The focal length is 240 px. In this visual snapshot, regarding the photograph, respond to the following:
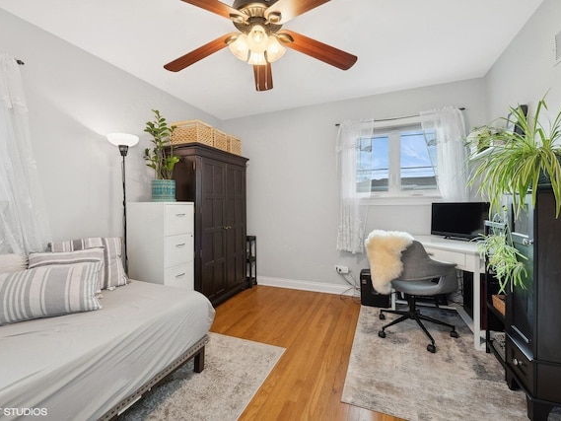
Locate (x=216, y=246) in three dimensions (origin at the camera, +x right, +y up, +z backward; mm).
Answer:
(-781, -443, -2963)

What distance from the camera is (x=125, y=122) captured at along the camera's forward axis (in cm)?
254

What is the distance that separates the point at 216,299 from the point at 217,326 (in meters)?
0.52

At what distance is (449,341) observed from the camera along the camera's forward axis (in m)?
2.11

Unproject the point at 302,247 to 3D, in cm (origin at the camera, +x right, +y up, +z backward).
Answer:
(32, -54, -354)

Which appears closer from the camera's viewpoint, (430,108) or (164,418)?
(164,418)

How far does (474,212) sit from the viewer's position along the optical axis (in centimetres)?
245

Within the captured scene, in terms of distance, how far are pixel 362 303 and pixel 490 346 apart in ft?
4.03

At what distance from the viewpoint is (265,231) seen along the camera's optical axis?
3.75m

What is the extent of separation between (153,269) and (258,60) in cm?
201

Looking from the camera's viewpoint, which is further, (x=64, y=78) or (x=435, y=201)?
(x=435, y=201)

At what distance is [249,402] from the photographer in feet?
4.82

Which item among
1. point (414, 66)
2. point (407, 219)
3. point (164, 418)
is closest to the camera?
point (164, 418)

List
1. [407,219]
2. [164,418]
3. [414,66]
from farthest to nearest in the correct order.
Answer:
[407,219]
[414,66]
[164,418]

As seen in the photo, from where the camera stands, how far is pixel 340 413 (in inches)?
54.8

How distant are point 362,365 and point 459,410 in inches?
23.4

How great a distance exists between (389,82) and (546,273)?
240cm

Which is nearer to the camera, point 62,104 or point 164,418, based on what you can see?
point 164,418

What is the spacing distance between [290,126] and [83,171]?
8.25 feet

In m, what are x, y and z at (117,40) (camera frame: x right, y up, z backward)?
(-1.40, 1.46, -2.09)

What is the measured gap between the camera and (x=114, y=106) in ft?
8.03

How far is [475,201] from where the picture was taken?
270 centimetres

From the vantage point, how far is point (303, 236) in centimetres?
353
